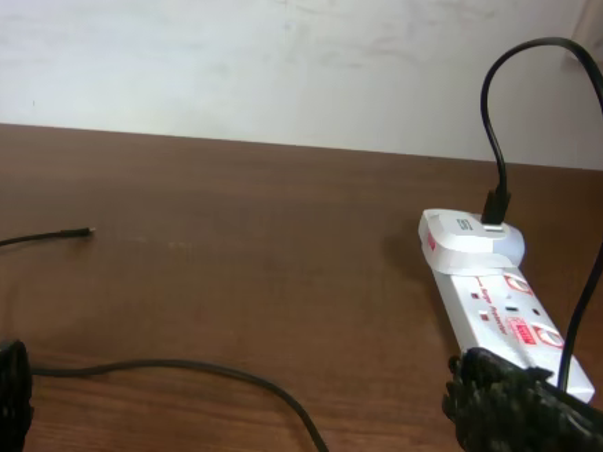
> If the robot turned its wrist camera as little as possible so that the white plug block at (x=497, y=316) ended up dead centre, would it turn left or right?
A: left B: right
B
> For 'the gripper does not have the white plug block at (x=497, y=316) on its ___ side' to be accurate in the camera view, which word goes in the blank, right or left?
A: left B: right
A
